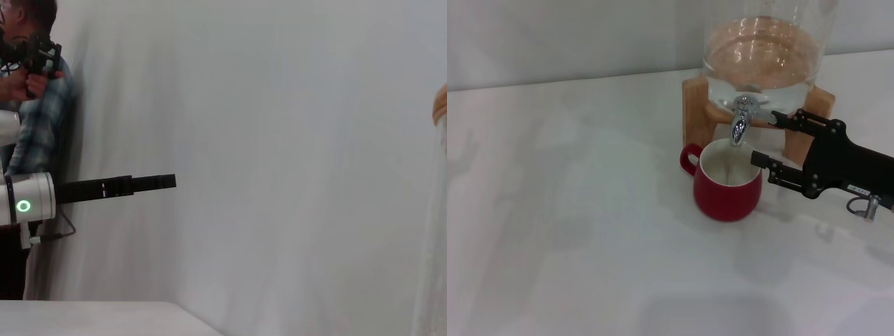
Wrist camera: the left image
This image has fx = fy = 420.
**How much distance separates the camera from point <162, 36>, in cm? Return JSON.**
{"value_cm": 75.0}

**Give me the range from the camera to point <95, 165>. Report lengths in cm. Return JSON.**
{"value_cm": 91.5}

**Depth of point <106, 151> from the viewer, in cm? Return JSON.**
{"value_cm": 88.1}

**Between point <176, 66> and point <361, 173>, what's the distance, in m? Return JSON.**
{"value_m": 0.402}

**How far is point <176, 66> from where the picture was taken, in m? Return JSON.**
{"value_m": 0.703}

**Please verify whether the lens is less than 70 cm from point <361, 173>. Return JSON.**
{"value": true}

